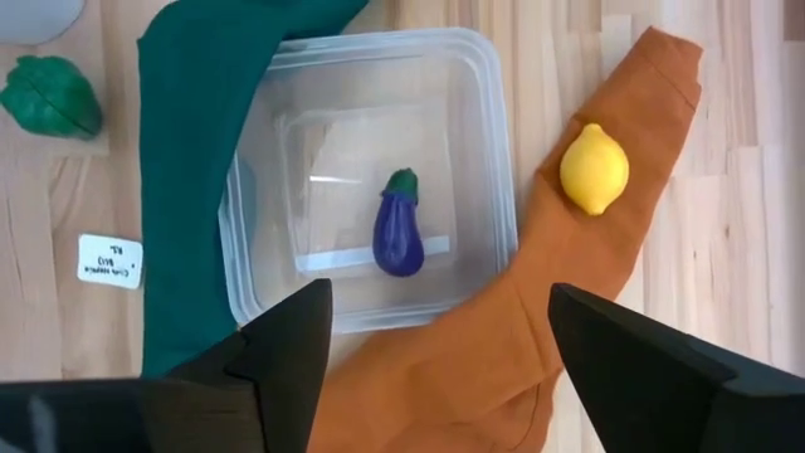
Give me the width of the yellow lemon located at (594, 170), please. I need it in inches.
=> It measures about 1.8 inches.
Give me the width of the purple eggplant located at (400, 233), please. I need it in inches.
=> It measures about 1.2 inches.
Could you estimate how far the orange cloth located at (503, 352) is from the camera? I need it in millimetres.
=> Roughly 246 millimetres from the viewpoint.
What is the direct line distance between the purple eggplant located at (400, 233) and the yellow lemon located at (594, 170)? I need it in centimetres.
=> Approximately 13.7 centimetres.
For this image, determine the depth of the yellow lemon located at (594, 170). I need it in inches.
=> Roughly 10.7 inches.
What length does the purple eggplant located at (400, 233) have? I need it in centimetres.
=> My estimate is 6.9 centimetres.
